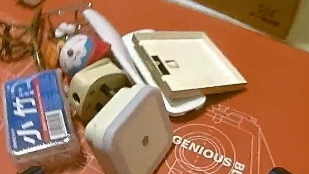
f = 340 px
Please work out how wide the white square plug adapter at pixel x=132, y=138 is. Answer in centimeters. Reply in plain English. It's about 6.7 cm across.
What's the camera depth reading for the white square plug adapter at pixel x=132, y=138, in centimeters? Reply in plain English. I'd estimate 23.0 cm.
